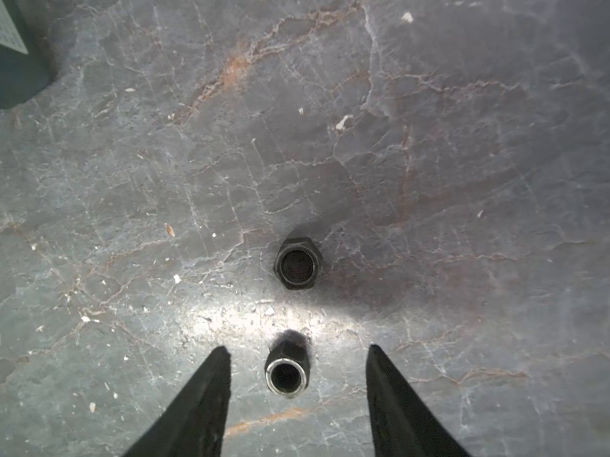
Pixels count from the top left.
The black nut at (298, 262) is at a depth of 12.0 centimeters.
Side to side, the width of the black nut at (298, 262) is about 2.1 centimeters.
